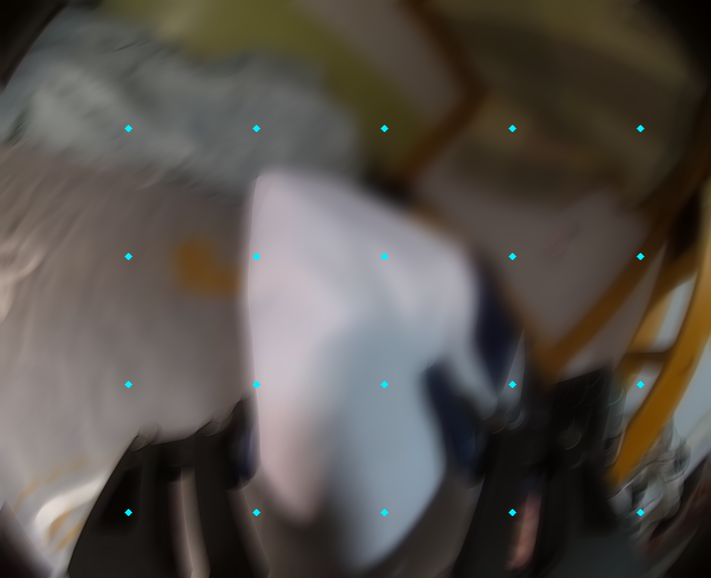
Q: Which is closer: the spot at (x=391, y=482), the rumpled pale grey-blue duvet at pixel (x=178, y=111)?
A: spot at (x=391, y=482)
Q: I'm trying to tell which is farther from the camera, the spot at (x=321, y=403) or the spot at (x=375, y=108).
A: spot at (x=375, y=108)
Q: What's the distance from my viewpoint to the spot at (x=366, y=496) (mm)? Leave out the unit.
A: 70
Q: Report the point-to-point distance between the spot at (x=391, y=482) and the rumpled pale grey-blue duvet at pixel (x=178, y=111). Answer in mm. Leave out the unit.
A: 637
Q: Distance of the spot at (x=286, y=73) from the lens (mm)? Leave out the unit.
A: 573
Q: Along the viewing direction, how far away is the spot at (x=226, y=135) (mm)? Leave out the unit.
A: 448
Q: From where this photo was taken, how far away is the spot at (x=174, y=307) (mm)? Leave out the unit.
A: 279
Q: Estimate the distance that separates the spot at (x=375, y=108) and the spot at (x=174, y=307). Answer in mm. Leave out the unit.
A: 1008
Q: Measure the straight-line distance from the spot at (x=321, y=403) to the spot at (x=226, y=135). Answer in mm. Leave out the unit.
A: 574
